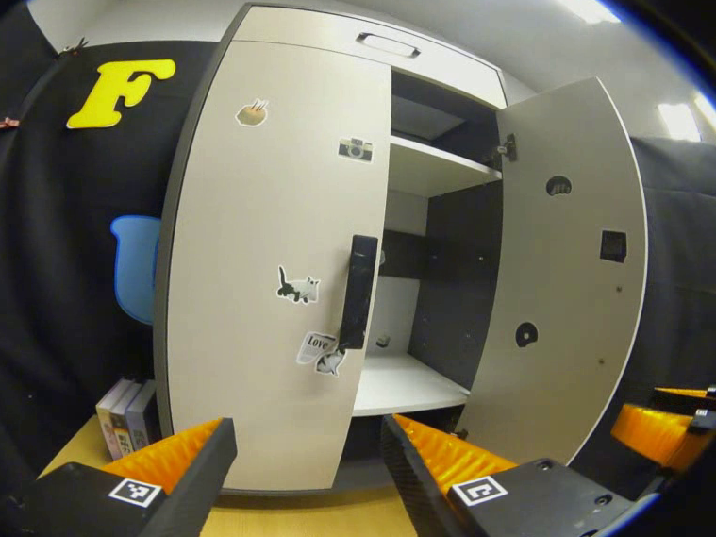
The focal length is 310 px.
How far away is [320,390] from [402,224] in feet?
1.639

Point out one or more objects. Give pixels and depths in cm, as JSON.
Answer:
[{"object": "dark vertical handle", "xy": [358, 292], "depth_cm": 34.6}]

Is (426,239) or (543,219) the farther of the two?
(426,239)

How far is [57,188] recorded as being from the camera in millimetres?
460

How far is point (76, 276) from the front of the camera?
517 millimetres

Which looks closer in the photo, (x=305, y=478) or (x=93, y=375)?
(x=305, y=478)

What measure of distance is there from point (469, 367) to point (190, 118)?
2.113 ft

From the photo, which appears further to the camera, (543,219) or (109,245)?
(109,245)

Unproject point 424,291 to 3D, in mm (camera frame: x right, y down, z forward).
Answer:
(165, 62, 735)

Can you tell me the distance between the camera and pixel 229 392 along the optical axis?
13.18 inches

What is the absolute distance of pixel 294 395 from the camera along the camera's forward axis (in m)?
0.366

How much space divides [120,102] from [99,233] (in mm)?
429

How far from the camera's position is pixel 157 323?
0.966 feet

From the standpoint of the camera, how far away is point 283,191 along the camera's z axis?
13.35 inches

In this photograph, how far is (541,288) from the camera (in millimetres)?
389

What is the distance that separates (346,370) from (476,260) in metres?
0.344

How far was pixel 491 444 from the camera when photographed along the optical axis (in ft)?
1.313

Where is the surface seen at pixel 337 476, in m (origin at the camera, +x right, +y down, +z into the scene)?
(-0.019, 0.454, 0.456)
